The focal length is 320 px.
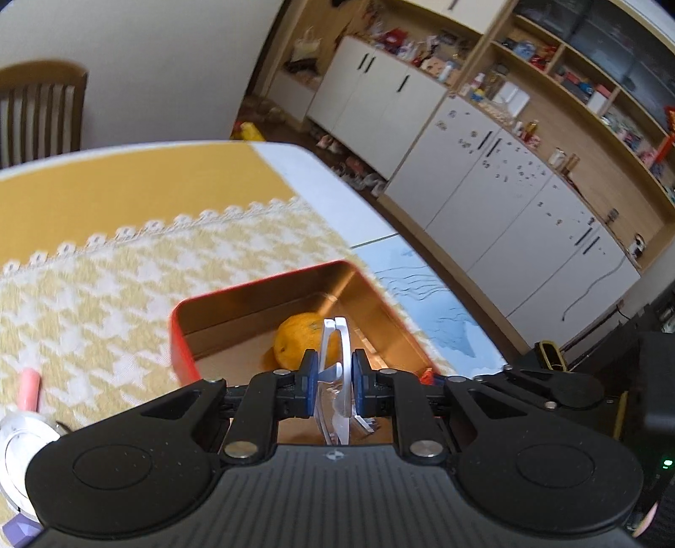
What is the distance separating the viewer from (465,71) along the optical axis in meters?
1.55

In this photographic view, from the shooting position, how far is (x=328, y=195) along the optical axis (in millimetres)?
506

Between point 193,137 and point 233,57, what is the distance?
370 mm

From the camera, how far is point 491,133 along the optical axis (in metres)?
1.57

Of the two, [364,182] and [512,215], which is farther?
[364,182]

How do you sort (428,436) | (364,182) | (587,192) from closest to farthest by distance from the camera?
(428,436) < (587,192) < (364,182)

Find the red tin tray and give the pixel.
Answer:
(185,337)

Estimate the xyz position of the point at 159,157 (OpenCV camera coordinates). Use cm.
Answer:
(-25.3, -18.0, 38.1)

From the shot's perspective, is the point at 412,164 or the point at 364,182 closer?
the point at 412,164

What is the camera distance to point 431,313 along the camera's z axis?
0.42 metres

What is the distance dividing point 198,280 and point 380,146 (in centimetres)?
209.6

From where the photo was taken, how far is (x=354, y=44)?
6.259 ft

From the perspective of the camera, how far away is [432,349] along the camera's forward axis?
1.222 feet

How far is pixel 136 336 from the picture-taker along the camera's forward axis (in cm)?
22.6

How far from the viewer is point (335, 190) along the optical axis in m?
0.53

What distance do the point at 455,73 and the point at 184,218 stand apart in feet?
6.77

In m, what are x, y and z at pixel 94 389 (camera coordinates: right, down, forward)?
(-0.184, 0.083, 0.180)

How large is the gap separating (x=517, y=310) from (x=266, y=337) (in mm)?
1935
